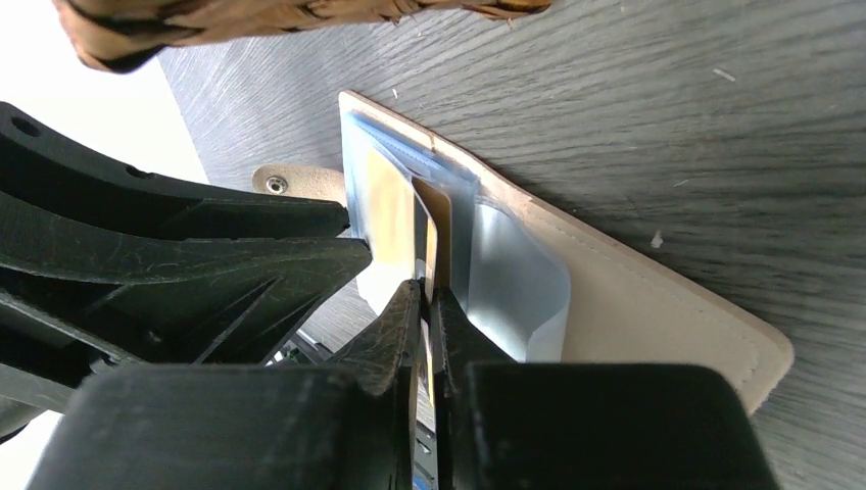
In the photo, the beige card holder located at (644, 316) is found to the right of the gripper.
